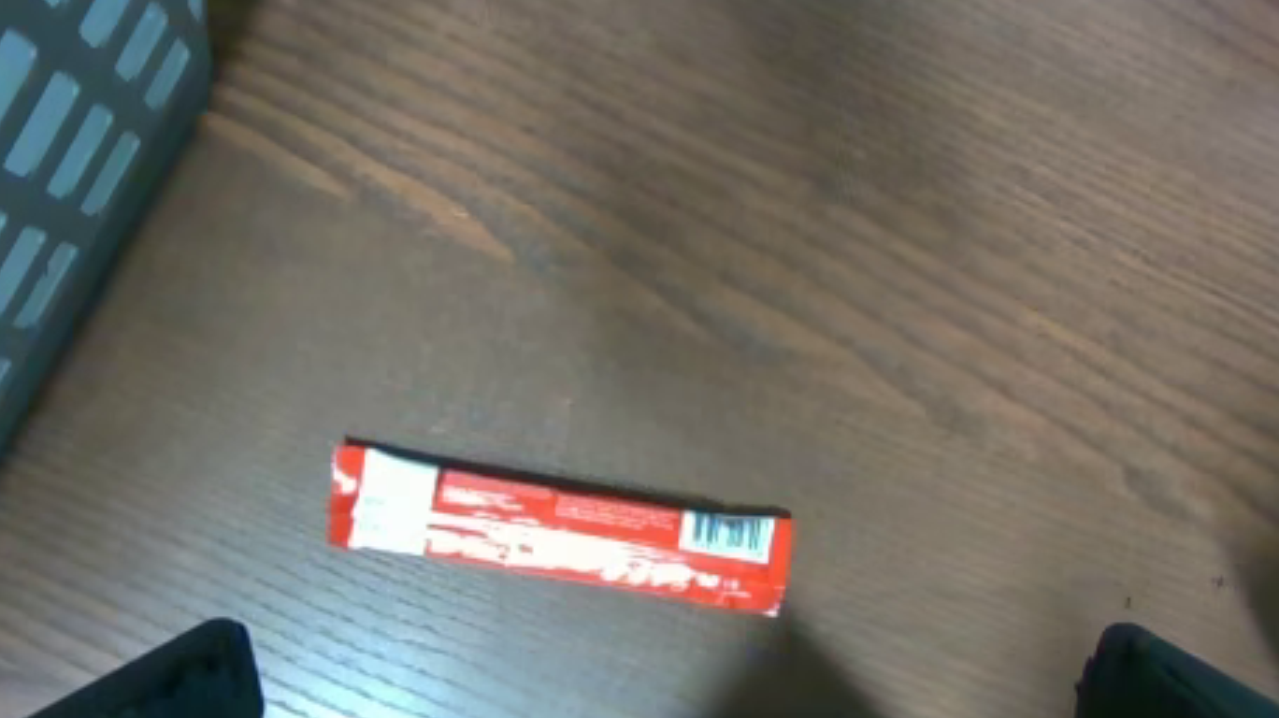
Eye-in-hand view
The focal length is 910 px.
The true length of the thin red foil packet, not its pixel size, is 16.0 cm.
Along the camera's viewing axis, the thin red foil packet is 31.9 cm out.
A grasp on the thin red foil packet requires a jaw opening of about 3.3 cm.
